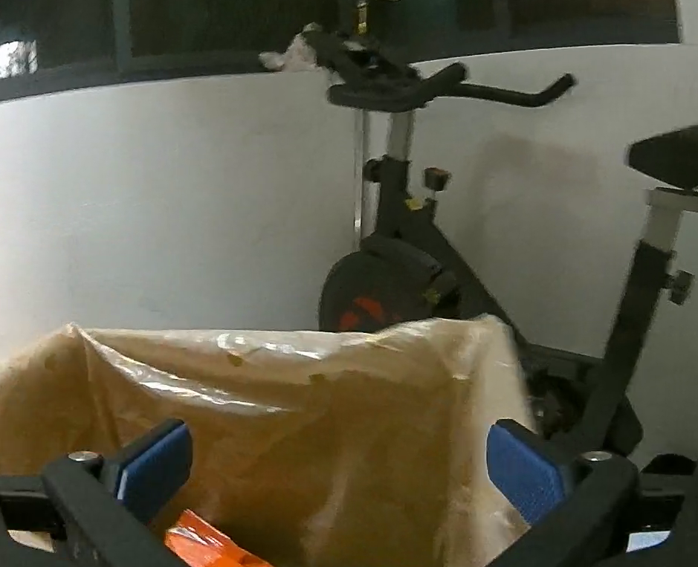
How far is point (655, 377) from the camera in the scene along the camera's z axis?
105.3 cm

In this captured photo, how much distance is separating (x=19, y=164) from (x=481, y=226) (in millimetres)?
1092

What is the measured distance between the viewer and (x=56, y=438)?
319mm

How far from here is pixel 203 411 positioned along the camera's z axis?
1.129 ft

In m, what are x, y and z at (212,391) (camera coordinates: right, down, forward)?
(-0.086, 0.068, 0.342)

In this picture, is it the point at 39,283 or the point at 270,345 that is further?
the point at 39,283

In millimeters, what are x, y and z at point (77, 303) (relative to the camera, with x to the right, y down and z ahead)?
(-602, 43, 1145)

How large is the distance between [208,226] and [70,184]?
0.358 m

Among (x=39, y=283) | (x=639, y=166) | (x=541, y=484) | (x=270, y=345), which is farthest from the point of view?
(x=39, y=283)

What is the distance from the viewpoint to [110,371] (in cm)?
36.2

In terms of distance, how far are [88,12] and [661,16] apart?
1318 mm

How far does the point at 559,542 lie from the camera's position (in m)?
0.064

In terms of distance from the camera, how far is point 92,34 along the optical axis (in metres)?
1.183

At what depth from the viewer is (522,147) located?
1.223 metres

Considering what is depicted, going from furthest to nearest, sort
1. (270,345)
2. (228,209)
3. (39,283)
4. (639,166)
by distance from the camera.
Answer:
1. (228,209)
2. (39,283)
3. (639,166)
4. (270,345)

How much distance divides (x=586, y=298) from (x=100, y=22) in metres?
1.334

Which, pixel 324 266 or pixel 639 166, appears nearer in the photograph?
pixel 639 166

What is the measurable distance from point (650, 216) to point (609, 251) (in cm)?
34.6

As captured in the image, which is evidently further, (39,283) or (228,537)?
(39,283)

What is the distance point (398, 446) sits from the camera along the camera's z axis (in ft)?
1.056

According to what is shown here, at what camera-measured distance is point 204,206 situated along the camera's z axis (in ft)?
4.317

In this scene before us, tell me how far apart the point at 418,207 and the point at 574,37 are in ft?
1.847

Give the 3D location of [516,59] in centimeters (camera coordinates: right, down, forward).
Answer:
(38.6, -51.1, 117.3)
